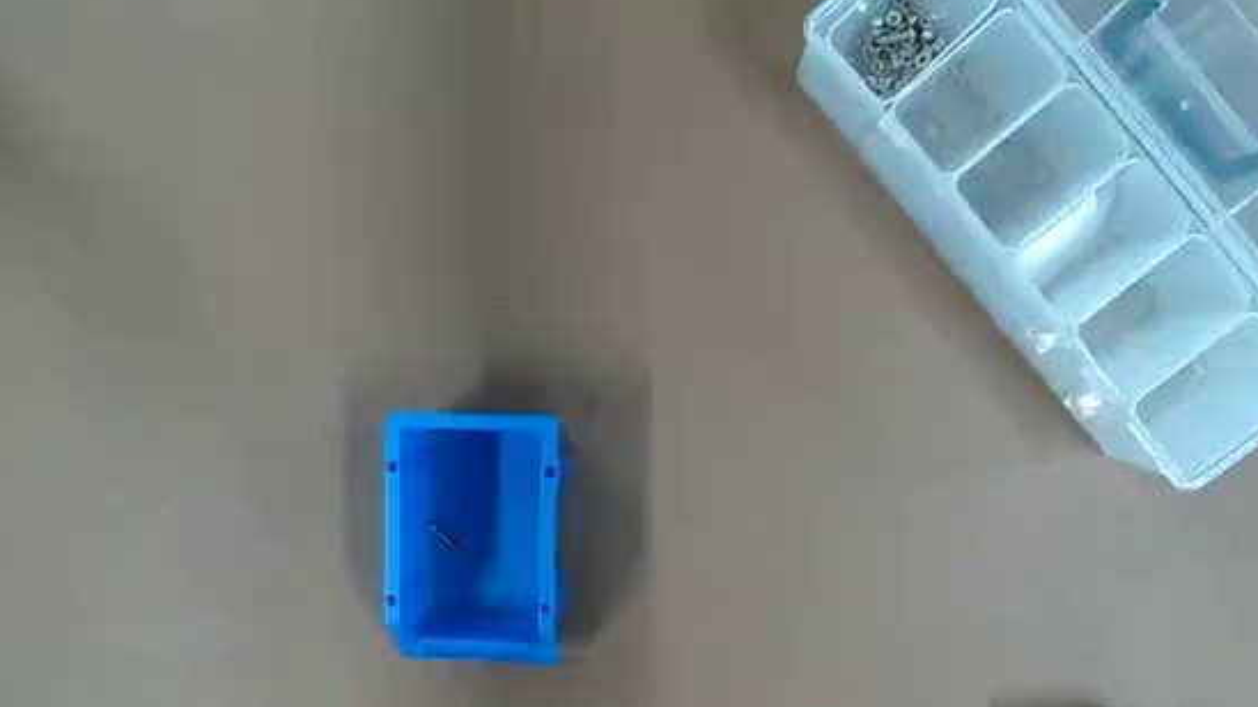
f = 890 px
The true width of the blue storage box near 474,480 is 11.1 cm.
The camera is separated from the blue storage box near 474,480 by 64.5 cm.
